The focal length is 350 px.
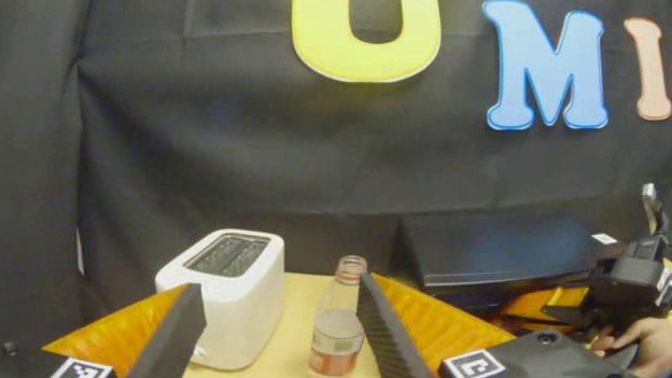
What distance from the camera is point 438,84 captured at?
2.153ft

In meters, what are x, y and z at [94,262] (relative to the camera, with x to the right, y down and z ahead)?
(-0.631, 0.259, 0.753)

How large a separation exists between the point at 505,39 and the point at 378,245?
57.7 centimetres

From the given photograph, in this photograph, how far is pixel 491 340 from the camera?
0.09 m

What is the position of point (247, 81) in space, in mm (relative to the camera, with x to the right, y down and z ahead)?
(-179, -249, 656)

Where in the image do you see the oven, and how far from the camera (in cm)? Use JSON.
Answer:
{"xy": [494, 253], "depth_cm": 43.5}

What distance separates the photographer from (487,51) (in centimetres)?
63.5

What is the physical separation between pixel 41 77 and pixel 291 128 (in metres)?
0.55

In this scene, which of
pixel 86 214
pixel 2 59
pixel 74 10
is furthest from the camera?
pixel 86 214

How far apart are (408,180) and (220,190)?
1.312ft

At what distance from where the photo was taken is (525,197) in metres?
0.70

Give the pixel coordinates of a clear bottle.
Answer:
(337, 337)

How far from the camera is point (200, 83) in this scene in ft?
2.15

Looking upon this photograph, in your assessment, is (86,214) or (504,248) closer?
(504,248)

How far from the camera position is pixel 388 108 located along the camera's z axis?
66.9cm

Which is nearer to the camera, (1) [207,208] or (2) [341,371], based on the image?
(2) [341,371]

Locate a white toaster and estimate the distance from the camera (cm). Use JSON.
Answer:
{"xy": [226, 296], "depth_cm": 37.1}

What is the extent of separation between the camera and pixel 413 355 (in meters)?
0.09

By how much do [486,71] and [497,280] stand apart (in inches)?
19.72

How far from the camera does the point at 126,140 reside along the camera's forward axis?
681 millimetres
